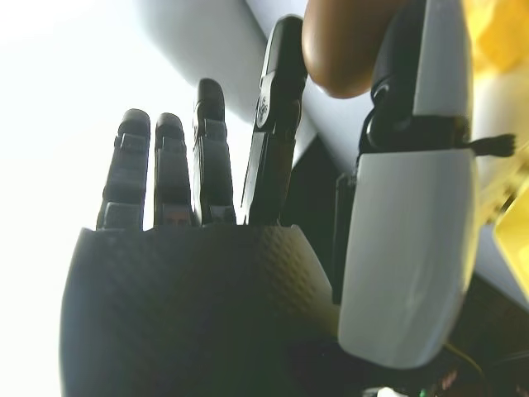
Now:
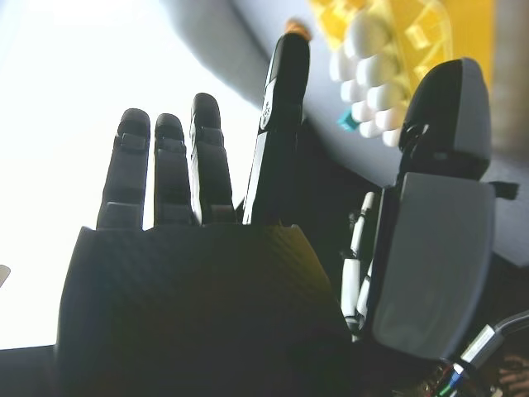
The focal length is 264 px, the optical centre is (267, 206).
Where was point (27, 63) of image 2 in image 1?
out of view
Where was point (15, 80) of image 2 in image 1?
out of view
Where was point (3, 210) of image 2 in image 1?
out of view
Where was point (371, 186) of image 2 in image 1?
hidden
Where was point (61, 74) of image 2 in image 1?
out of view
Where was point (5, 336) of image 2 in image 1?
out of view
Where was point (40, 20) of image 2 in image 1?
out of view
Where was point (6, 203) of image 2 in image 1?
out of view
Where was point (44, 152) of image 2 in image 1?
out of view
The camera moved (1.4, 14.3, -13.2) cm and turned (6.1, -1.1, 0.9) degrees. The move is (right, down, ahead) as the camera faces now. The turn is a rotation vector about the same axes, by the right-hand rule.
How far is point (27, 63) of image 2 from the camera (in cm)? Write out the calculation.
Same point in image 1: out of view, so can't triangulate
Depth by eye ≈ 36.0 cm
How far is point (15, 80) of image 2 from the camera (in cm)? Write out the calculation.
Same point in image 1: out of view, so can't triangulate
Depth by eye ≈ 35.9 cm
